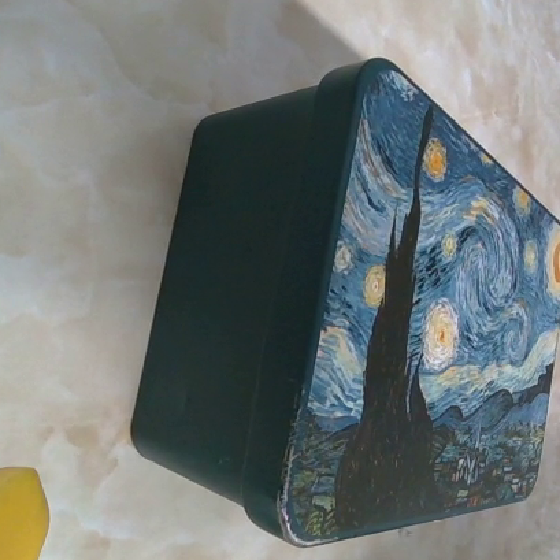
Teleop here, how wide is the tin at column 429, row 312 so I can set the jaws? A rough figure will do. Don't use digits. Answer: one hundred twenty-seven millimetres
